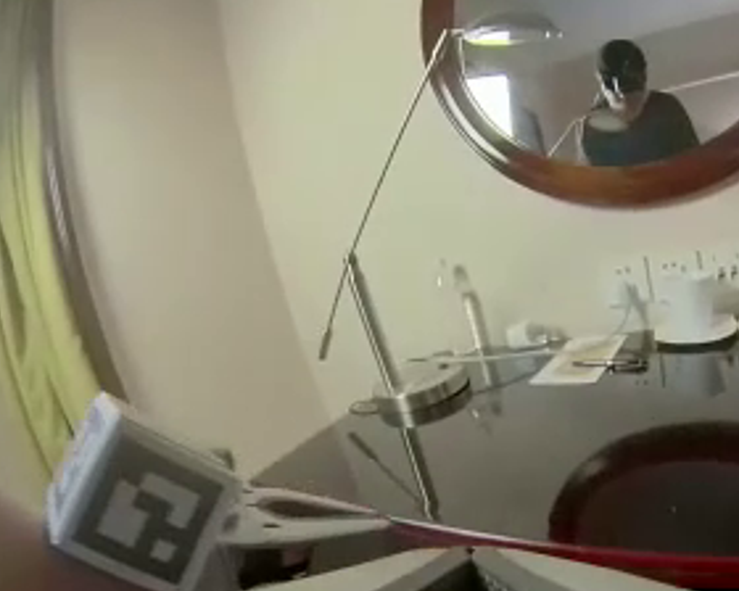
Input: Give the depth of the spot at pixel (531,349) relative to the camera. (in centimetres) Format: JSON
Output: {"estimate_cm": 74.5}
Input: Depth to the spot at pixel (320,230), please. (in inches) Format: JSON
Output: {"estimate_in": 47.4}
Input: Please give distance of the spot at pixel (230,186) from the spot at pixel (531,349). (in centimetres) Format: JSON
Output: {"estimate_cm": 106.9}
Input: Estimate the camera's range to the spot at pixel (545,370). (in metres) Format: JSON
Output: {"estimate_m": 0.623}
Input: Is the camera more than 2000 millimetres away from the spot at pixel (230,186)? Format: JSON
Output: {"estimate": false}
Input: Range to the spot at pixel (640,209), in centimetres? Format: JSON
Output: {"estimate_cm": 62.1}
